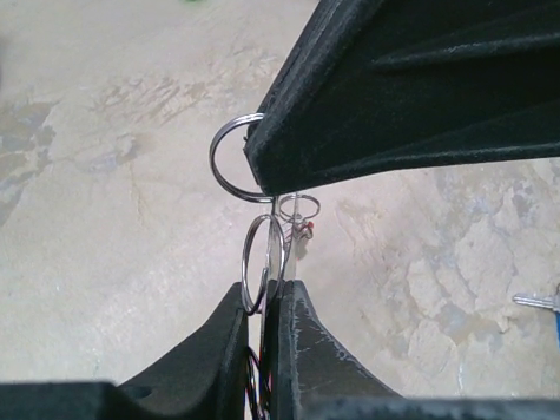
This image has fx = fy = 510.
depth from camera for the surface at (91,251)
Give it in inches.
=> Approx. 14.0 inches
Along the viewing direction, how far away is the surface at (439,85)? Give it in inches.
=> Approx. 3.8 inches
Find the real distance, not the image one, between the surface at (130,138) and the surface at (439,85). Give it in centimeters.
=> Approx. 34.7 centimeters
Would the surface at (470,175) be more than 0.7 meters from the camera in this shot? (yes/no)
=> No
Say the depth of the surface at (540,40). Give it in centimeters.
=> Approx. 8.5 centimeters
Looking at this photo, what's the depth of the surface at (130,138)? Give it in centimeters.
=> Approx. 40.8 centimeters
